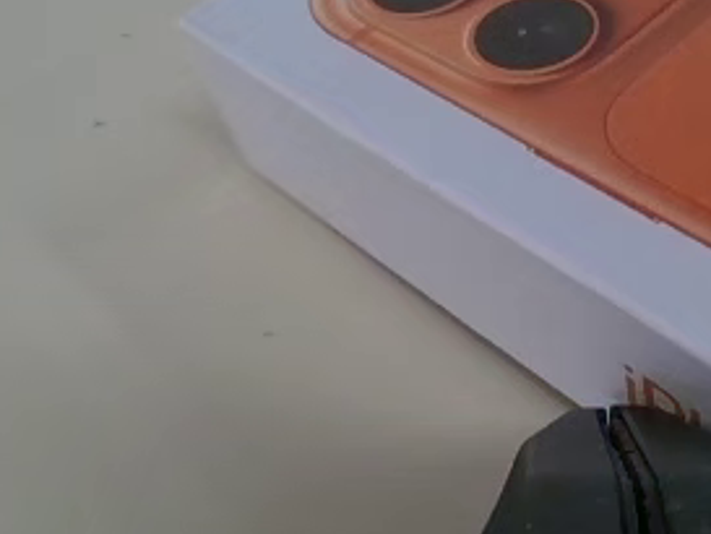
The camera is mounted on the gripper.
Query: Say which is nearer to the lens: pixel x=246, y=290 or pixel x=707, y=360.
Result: pixel x=707, y=360
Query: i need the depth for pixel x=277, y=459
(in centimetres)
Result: 11.4
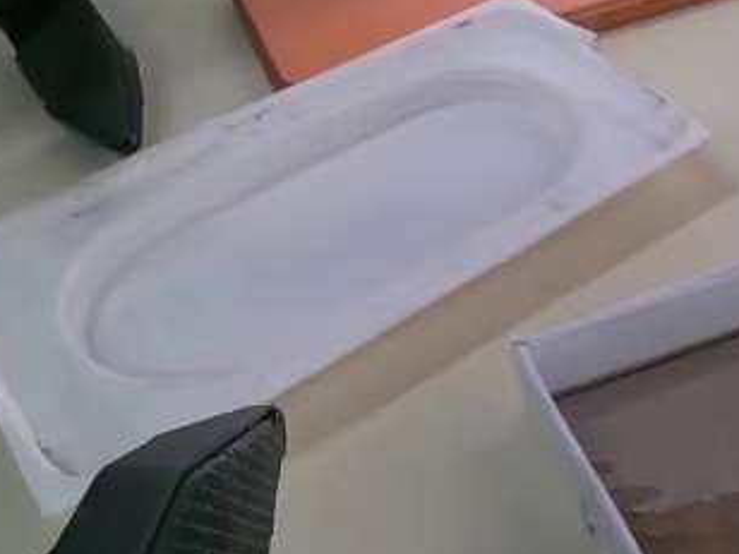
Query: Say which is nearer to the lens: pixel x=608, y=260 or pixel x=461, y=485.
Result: pixel x=461, y=485
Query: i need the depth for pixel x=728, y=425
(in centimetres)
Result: 17.7
